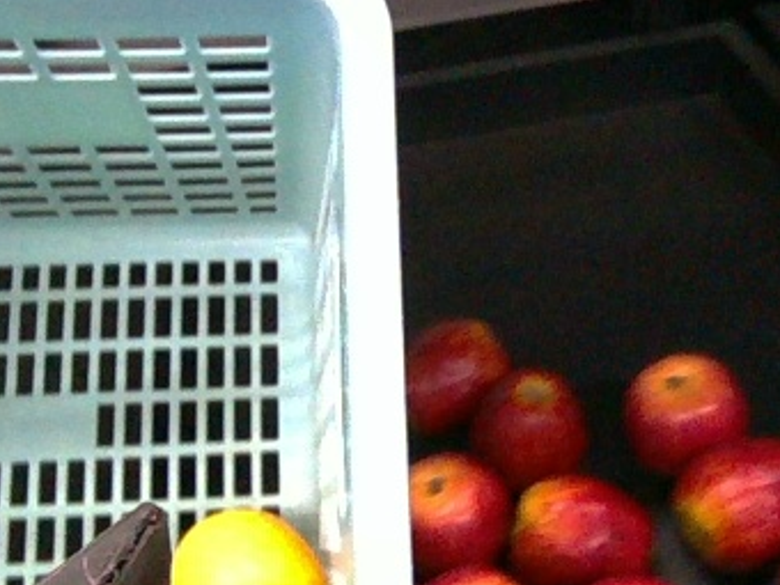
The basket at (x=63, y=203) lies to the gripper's left.
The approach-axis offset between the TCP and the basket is 33.4 centimeters.
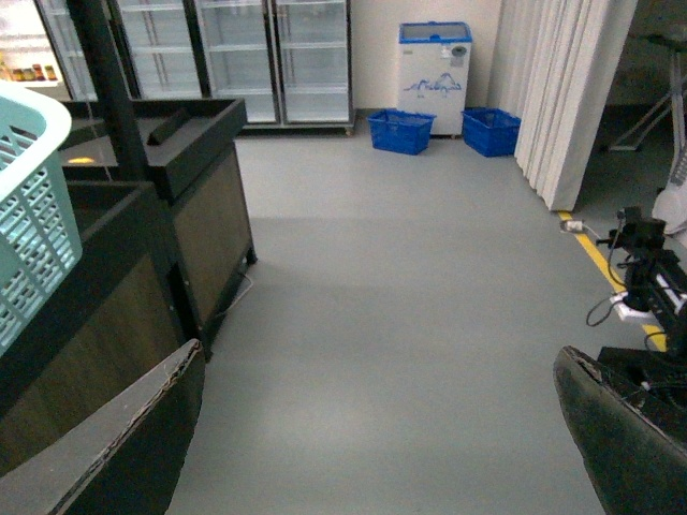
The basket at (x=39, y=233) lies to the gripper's left.
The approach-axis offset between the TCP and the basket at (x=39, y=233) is 25.8 centimeters.
